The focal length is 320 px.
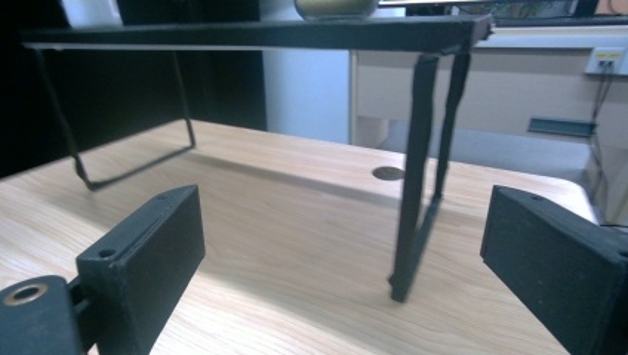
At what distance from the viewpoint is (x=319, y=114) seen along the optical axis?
2034 millimetres

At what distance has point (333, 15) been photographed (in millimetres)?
322

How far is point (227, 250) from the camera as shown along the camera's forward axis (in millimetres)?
420

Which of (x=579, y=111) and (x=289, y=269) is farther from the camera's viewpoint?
(x=579, y=111)

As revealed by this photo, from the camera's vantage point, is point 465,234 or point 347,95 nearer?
point 465,234

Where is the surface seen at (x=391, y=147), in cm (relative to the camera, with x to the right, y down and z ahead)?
(56.5, -21.9, 233.6)

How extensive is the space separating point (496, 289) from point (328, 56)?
1714 millimetres

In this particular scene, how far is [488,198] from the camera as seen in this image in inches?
20.30

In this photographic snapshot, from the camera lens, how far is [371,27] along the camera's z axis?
0.245 meters

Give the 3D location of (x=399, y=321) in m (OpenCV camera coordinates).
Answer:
(0.083, 0.141, 0.312)

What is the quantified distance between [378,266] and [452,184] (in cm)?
26.5

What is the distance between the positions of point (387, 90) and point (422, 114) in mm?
1611

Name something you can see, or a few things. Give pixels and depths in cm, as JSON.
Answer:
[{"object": "small round grommet", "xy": [387, 173], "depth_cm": 61.9}, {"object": "shelf", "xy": [252, 34], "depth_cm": 30.0}]

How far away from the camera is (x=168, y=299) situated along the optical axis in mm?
77

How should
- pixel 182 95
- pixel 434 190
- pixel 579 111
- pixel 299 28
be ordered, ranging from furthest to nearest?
pixel 579 111, pixel 182 95, pixel 434 190, pixel 299 28

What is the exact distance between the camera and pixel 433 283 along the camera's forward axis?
1.166ft

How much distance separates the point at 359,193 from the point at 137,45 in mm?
383

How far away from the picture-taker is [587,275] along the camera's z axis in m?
0.065
